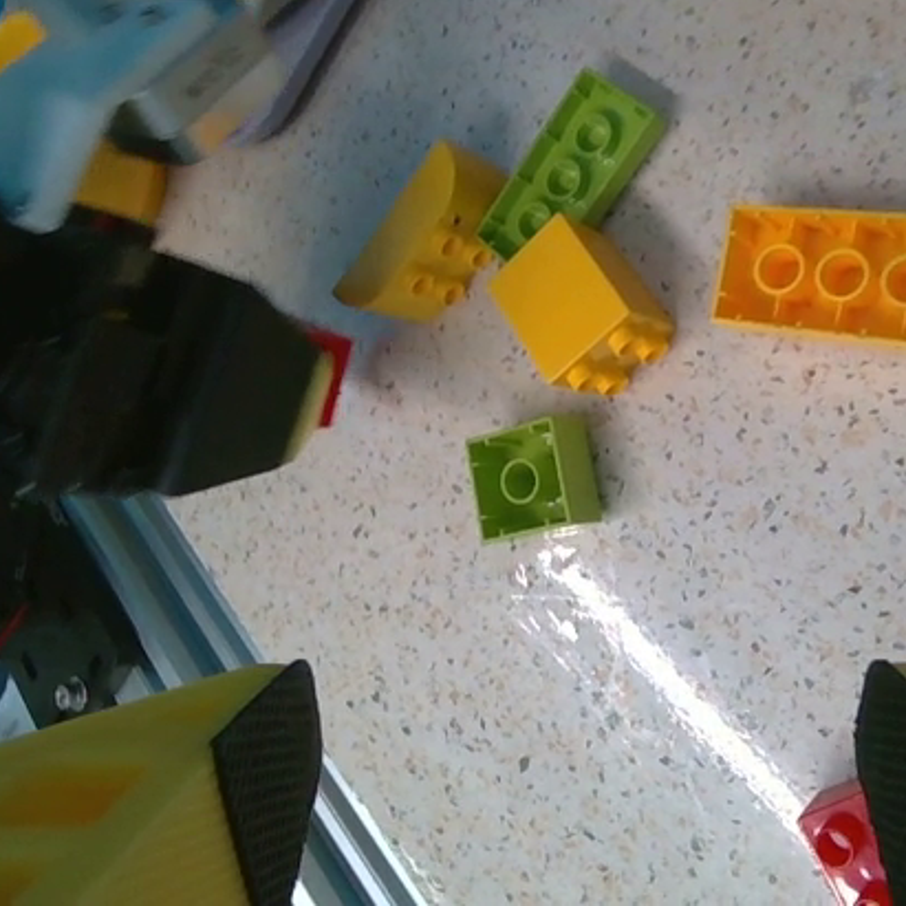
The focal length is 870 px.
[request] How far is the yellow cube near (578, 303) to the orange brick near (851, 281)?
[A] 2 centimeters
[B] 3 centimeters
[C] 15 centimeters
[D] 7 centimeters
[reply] D
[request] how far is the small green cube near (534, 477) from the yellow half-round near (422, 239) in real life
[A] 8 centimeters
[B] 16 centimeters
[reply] A
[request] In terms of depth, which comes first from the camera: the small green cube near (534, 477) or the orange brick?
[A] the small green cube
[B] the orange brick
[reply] B
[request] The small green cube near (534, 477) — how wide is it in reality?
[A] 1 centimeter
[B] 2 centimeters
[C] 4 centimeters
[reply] C
